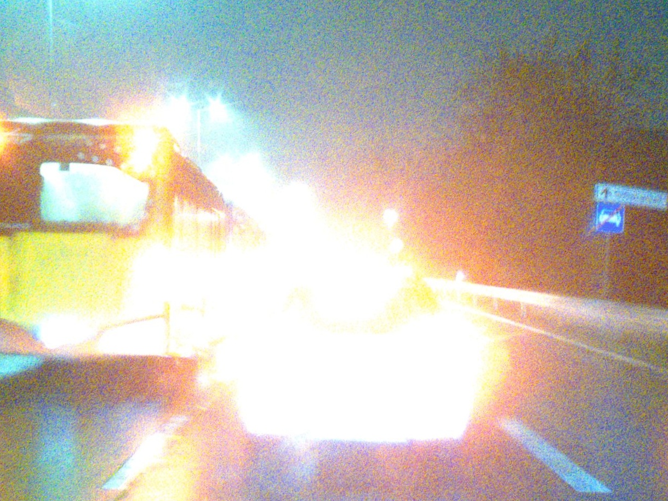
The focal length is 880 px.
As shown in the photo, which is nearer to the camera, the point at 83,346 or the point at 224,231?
the point at 83,346

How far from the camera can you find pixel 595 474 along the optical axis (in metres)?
6.56

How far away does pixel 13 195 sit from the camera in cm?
1044

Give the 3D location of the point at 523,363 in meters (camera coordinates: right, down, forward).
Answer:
(3.11, 1.76, 14.48)

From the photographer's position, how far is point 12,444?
33.9 ft

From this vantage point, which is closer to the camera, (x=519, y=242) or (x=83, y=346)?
(x=83, y=346)

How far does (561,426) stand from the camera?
8706mm

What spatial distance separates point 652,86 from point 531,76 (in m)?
4.23

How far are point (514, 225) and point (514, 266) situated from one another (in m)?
3.78

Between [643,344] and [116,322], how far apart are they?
1096 centimetres

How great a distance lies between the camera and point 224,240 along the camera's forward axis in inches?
694

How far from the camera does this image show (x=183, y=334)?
11353mm

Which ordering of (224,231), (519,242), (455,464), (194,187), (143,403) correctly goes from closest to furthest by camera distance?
(455,464)
(143,403)
(194,187)
(224,231)
(519,242)

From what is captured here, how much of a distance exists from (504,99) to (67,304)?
25989 millimetres

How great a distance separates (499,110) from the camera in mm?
33841

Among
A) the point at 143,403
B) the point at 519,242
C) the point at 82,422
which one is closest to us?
the point at 143,403

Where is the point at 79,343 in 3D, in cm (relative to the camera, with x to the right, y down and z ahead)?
(-298, 104, 1041)

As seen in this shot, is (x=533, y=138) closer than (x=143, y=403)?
No

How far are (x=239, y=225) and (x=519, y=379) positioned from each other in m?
8.17

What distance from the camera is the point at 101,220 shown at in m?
10.4

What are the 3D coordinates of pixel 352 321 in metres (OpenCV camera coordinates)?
(0.13, 0.48, 6.29)

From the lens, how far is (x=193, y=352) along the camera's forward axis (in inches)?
522

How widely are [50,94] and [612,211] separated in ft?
45.7
